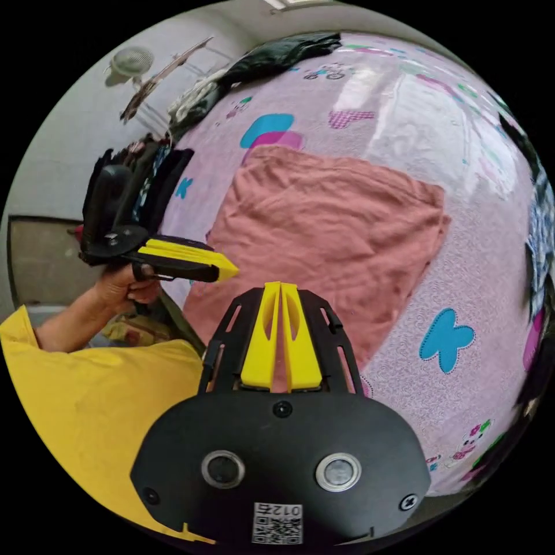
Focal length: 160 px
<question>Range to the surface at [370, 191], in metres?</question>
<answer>Depth: 0.179 m.</answer>
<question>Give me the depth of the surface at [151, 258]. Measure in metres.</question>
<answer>It's about 0.121 m away.</answer>
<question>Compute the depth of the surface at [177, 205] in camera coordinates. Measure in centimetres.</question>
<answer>About 43.7 cm from the camera.</answer>
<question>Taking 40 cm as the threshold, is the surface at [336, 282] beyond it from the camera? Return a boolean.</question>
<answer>false</answer>
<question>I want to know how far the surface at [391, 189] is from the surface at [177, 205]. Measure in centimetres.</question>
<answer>It's about 56.9 cm.</answer>
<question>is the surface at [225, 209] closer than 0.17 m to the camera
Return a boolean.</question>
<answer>false</answer>
